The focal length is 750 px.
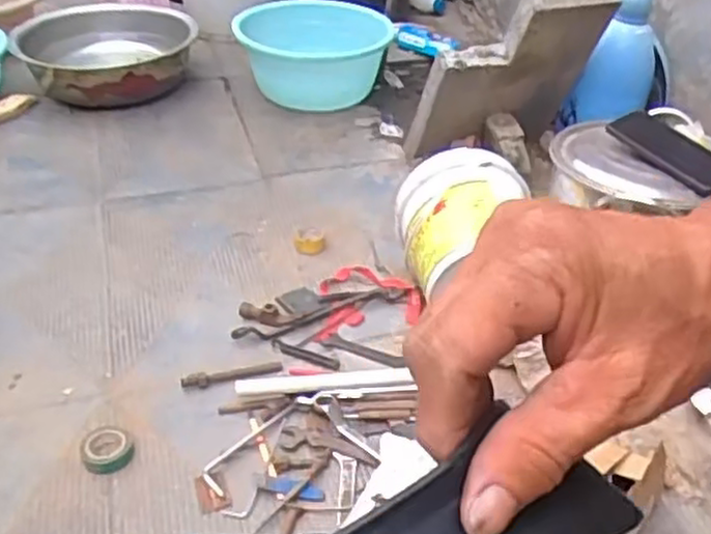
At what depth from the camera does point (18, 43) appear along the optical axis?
1.494 meters

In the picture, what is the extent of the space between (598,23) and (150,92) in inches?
34.43

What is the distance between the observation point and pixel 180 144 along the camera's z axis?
142.7 centimetres

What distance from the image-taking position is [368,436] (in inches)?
36.05

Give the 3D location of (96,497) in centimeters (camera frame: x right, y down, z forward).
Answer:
(-28.1, 25.1, 84.3)

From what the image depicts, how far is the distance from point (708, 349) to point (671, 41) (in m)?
1.316

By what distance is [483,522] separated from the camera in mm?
200

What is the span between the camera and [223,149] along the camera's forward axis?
145.3cm

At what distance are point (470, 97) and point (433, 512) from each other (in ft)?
3.831

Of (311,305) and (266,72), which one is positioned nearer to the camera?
(311,305)

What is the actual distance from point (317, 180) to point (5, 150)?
556 mm

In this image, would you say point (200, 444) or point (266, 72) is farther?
point (266, 72)

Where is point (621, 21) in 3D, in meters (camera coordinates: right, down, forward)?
(0.478, -0.442, 1.319)

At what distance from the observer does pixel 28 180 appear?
1315 millimetres

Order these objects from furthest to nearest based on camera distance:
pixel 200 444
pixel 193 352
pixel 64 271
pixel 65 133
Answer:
pixel 65 133
pixel 64 271
pixel 193 352
pixel 200 444

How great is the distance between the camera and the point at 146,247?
1.203 meters

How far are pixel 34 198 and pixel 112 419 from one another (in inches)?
20.68

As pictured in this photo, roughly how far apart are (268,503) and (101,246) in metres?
0.544

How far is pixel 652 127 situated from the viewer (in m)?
0.996

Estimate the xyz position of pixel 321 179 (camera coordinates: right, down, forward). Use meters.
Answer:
(-0.062, -0.163, 1.415)

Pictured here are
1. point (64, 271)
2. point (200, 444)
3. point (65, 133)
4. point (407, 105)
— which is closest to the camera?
point (200, 444)

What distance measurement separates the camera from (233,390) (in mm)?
960

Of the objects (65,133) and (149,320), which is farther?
(65,133)
